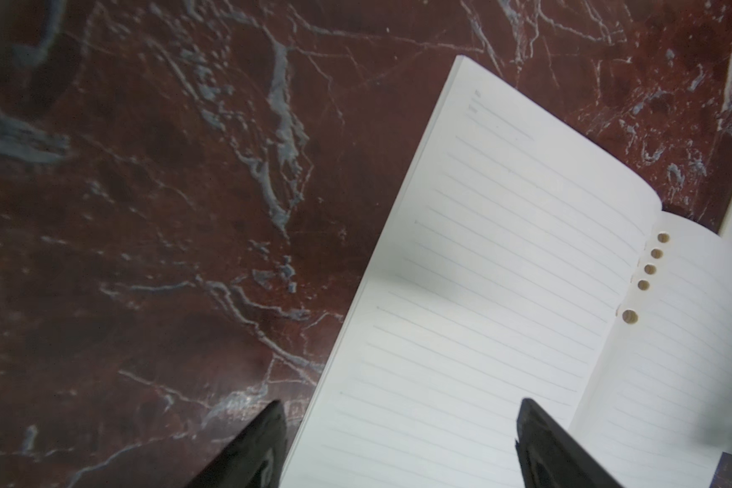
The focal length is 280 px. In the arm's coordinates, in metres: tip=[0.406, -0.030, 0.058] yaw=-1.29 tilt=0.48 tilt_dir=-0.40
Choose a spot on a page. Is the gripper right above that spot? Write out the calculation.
Page: at (658, 414)
Going straight down, the gripper lands at: (375, 357)
Offset right in the image ~ 0.190 m
Offset up in the image ~ -0.062 m
Image right, in the arm's axes = (cos(yaw), sin(yaw)) = (cos(-1.29), sin(-1.29)) = (0.277, -0.961)
Image up, in the arm's axes = (-sin(yaw), cos(yaw)) = (0.961, 0.277)
Move = offset right * image right + offset up * image up = 0.190 * (0.277, -0.961) + (-0.062) * (0.961, 0.277) = (-0.007, -0.200) m
Goal = tip + move = (0.406, -0.030) + (-0.007, -0.200) = (0.399, -0.230) m
Length of the move = sqrt((-0.007)**2 + (-0.200)**2) = 0.200 m
Lined up (within 0.02 m)? 0.200 >= 0.02, so no
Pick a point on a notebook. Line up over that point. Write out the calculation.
Notebook: at (537, 288)
Going straight down, the gripper lands at: (375, 357)
Offset right in the image ~ 0.089 m
Offset up in the image ~ 0.025 m
Image right, in the arm's axes = (cos(yaw), sin(yaw)) = (cos(-1.29), sin(-1.29)) = (0.277, -0.961)
Image up, in the arm's axes = (-sin(yaw), cos(yaw)) = (0.961, 0.277)
Move = offset right * image right + offset up * image up = 0.089 * (0.277, -0.961) + 0.025 * (0.961, 0.277) = (0.049, -0.079) m
Goal = tip + move = (0.406, -0.030) + (0.049, -0.079) = (0.455, -0.109) m
Length of the move = sqrt(0.049**2 + (-0.079)**2) = 0.093 m
Lined up to begin with (within 0.02 m)? 0.093 >= 0.02, so no
